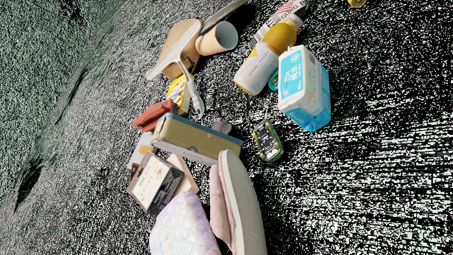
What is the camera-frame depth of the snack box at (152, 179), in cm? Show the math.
Edges: (171, 163), (144, 211)
Physical span parallel to the image plane ≈ 12.8 cm
Span in the image = sqrt((171 - 144)^2 + (211 - 163)^2) = 55 px
Focal length ≈ 320 px
Depth = focal length * physical span / span in the image = 320 * 12.8 / 55 = 74.5 cm
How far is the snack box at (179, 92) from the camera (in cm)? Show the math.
Edges: (175, 79), (184, 114)
Physical span parallel to the image plane ≈ 10.9 cm
Span in the image = sqrt((184 - 175)^2 + (114 - 79)^2) = 36 px
Depth = focal length * physical span / span in the image = 320 * 10.9 / 36 = 96.9 cm
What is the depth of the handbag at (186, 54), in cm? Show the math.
Edges: (179, 21), (179, 76)
Physical span parallel to the image plane ≈ 17.5 cm
Span in the image = 76 - 21 = 55 px
Depth = focal length * physical span / span in the image = 320 * 17.5 / 55 = 101.8 cm
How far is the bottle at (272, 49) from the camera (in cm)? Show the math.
Edges: (297, 15), (243, 90)
Physical span parallel to the image plane ≈ 19.9 cm
Span in the image = sqrt((297 - 243)^2 + (90 - 15)^2) = 92 px
Depth = focal length * physical span / span in the image = 320 * 19.9 / 92 = 69.2 cm
